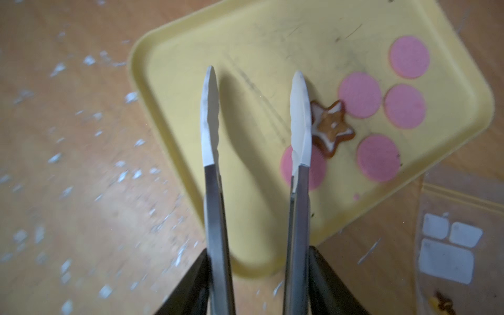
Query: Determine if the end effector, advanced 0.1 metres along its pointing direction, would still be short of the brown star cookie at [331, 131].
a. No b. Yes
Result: a
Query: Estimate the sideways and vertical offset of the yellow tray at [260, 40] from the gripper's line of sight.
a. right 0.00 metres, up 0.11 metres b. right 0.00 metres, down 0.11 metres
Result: a
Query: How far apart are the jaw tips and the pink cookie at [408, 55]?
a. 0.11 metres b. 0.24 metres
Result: b
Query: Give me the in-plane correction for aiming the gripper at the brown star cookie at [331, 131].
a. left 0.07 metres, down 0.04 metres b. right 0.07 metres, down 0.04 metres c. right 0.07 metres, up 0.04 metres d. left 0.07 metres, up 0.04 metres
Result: c
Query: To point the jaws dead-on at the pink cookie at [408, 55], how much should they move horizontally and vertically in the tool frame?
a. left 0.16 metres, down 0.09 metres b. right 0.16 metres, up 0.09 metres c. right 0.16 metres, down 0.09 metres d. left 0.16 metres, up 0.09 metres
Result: b
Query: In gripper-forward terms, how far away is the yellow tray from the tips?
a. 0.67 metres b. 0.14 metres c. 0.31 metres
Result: b
